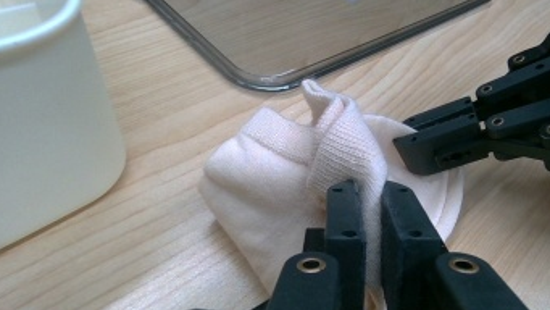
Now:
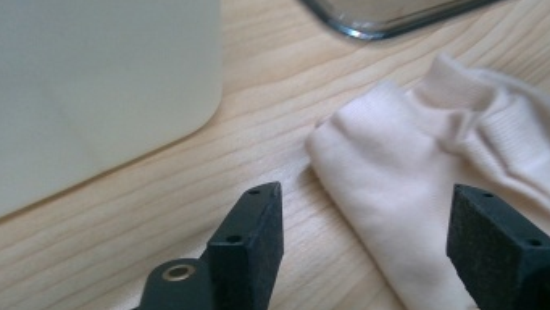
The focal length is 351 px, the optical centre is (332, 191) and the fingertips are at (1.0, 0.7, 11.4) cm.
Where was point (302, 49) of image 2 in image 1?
[209, 106]
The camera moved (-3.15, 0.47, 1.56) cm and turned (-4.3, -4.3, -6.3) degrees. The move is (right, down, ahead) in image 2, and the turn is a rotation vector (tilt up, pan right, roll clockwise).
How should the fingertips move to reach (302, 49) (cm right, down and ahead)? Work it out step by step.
Same point in image 1: (209, 106)
Lens distortion: small
With the camera's turn undone = (209, 106) rotated by (4.3, 4.3, 6.3) degrees = (247, 68)
Shift in x = 247 - 302 = -55 px
Pixels from centre = 247 - 332 = -85 px
Depth = (focal length * move right - pixels from centre * move ahead) / shift = (351 * (-3.15) - (-85) * 1.56) / (-55) = (-1105.65 - (-132.6)) / (-55) = -973.05 / (-55) = 17.7 cm
Right of the camera = (x - centre x) * depth / focal length = (302 - 332) * 17.7 / 351 = -1.5 cm
Down from the camera = (y - centre y) * depth / focal length = (49 - 191) * 17.7 / 351 = -7.2 cm
Offset = (right, down, depth) - fingertips = (-1.5, -7.2, 17.7) - (1.0, 0.7, 11.4) = (-2.5, -7.9, 6.3) cm
Would the fingertips close on that exact spot? no
